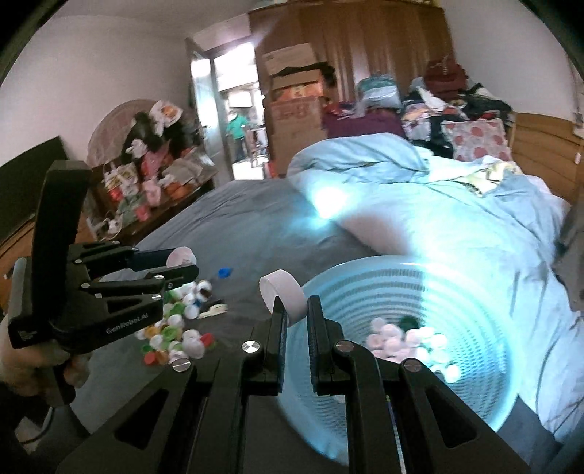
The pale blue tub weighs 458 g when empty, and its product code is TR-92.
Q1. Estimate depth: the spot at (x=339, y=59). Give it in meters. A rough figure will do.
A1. Its depth is about 1.3 m.

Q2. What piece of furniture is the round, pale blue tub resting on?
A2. Bed

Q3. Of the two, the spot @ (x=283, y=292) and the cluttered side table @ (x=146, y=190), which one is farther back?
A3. That's the cluttered side table.

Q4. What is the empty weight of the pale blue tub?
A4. The pale blue tub weighs 458 g when empty.

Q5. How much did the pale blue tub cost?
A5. Can't tell from the photo

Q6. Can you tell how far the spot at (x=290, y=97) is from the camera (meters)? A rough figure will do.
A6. Maybe 1.4 m.

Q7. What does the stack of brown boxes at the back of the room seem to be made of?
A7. Cardboard

